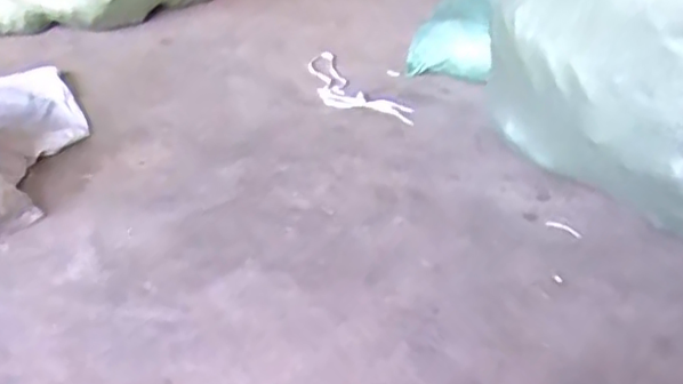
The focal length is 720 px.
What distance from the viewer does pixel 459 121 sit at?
158.3 cm

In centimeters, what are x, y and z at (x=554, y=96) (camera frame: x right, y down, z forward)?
(37.7, -16.9, 127.0)

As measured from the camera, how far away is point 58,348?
1009 mm

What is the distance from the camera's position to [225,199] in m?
1.343

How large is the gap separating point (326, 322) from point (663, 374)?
0.496 meters

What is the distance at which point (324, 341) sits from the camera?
3.416 feet

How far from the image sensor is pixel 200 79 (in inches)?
69.72

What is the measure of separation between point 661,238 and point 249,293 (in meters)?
0.708

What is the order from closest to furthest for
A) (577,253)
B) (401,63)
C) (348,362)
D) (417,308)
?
(348,362) → (417,308) → (577,253) → (401,63)

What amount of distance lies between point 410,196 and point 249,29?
38.00 inches

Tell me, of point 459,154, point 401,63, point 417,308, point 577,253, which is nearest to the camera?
point 417,308

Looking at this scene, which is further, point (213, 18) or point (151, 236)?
point (213, 18)

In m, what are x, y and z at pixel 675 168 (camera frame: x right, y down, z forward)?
(0.541, -0.038, 1.164)

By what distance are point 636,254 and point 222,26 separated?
134.5 centimetres

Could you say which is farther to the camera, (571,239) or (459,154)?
(459,154)

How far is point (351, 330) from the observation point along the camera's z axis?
1068 millimetres

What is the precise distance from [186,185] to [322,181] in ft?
0.859

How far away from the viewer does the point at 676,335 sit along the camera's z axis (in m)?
1.124

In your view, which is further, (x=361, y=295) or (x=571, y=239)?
(x=571, y=239)

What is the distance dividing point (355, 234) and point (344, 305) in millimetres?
151

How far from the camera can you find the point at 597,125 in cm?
122.8

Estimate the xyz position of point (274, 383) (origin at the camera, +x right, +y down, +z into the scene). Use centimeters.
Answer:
(-9.0, 25.9, 96.7)

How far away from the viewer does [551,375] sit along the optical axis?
1.035 metres
